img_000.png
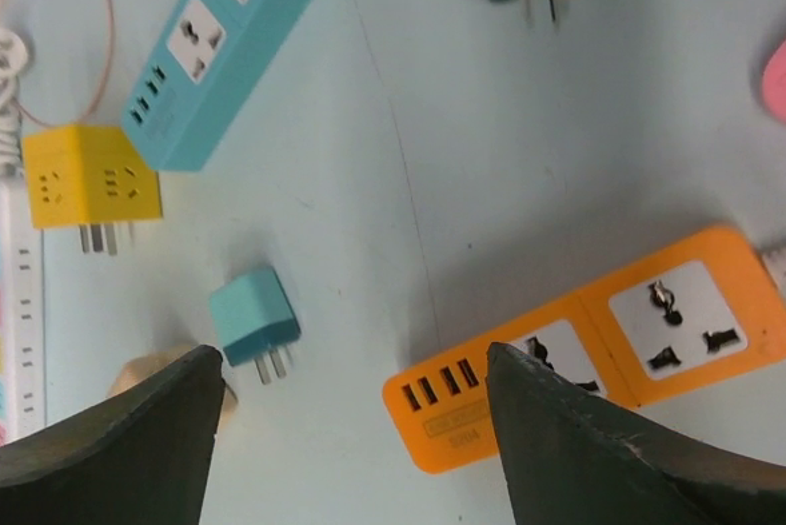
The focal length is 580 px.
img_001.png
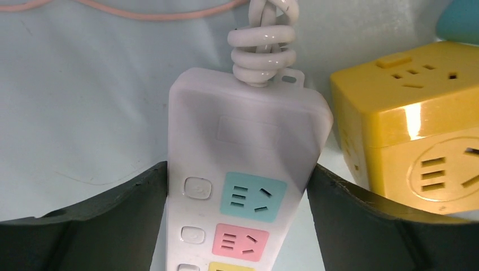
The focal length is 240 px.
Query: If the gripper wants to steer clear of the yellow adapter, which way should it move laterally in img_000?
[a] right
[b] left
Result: a
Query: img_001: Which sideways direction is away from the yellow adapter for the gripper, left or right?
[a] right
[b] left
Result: b
